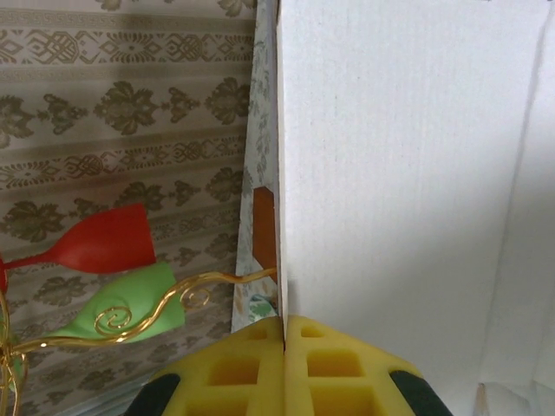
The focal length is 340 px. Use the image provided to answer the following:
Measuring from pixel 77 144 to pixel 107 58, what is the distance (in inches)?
4.32

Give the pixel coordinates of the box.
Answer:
(407, 172)

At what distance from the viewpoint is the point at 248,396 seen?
2.36 inches

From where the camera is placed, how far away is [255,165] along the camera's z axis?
1.643 feet

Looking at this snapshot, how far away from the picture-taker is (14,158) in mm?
382

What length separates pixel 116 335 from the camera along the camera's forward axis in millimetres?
347

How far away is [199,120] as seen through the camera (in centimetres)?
47.0

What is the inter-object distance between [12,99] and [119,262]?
20.5 cm

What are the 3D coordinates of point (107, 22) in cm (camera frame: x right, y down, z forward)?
(-18.2, -19.5, 35.3)

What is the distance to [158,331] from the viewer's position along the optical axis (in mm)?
381

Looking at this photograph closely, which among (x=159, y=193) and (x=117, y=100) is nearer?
(x=117, y=100)

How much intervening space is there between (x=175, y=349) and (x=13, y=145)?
1.845 feet

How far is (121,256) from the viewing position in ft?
1.31

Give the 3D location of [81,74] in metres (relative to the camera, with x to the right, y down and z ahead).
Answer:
(-0.219, -0.146, 0.368)

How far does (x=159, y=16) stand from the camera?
37.3 cm

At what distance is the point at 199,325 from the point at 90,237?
0.44 m

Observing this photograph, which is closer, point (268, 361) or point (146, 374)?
point (268, 361)

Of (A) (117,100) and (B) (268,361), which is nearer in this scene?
(B) (268,361)
